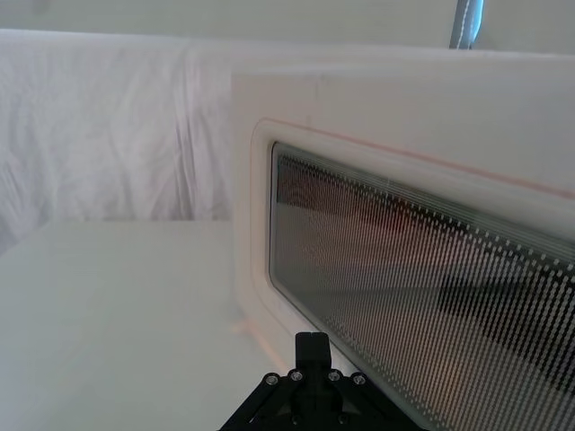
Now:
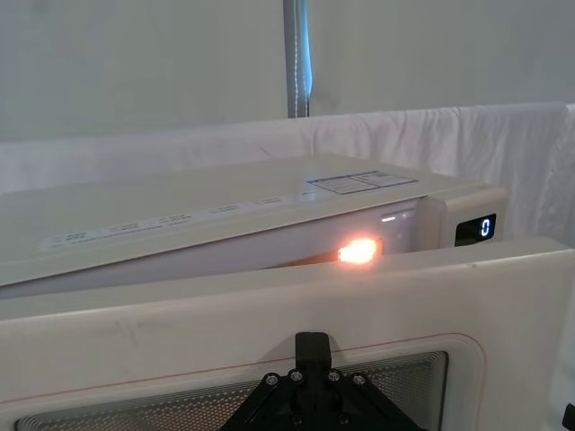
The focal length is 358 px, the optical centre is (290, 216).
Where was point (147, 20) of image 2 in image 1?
out of view
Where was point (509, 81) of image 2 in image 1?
out of view
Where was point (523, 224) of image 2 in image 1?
out of view
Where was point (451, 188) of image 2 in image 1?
out of view
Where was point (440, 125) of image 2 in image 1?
out of view
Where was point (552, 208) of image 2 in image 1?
out of view
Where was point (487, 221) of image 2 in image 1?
out of view
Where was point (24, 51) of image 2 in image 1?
out of view
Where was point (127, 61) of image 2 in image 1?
out of view
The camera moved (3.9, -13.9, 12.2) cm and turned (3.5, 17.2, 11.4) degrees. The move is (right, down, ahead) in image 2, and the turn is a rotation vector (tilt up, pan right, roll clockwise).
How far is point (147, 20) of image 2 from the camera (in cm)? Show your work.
Match in image 1: out of view, so can't triangulate
Estimated depth ≈ 68.0 cm
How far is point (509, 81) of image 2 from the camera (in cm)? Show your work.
Match in image 1: out of view, so can't triangulate
Estimated depth ≈ 114.3 cm
